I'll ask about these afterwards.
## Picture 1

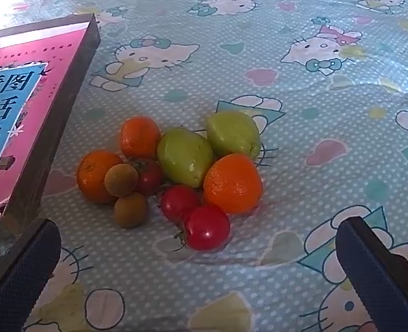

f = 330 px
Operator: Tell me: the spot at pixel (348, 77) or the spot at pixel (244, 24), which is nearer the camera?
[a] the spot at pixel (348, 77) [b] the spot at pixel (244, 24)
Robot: [a]
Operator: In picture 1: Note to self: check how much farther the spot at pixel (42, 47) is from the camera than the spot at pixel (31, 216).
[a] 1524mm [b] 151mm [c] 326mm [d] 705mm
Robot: [b]
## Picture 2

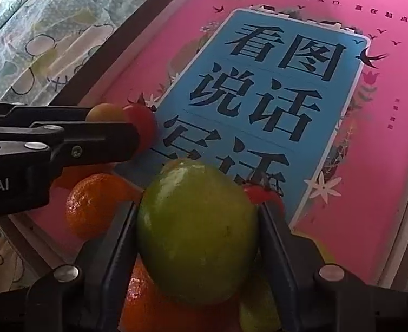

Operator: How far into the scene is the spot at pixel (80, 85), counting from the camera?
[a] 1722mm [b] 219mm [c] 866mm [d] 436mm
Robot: [b]
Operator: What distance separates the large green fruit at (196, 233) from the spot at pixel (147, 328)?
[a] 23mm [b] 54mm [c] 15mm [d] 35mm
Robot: [b]
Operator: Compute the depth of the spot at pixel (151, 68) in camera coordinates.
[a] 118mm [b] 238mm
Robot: [b]
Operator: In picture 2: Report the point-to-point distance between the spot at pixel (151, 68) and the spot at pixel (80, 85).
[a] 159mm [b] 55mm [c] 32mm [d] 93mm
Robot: [b]
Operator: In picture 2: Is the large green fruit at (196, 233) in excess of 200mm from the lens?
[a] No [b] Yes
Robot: [a]
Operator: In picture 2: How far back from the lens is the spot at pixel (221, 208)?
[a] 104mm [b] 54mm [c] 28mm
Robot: [a]
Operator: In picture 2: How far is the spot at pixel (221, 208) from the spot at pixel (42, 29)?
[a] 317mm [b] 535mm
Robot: [a]
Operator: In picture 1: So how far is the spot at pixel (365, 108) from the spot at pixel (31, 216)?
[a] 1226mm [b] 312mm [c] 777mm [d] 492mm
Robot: [b]
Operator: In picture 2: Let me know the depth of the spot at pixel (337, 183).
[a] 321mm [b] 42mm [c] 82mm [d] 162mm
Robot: [d]
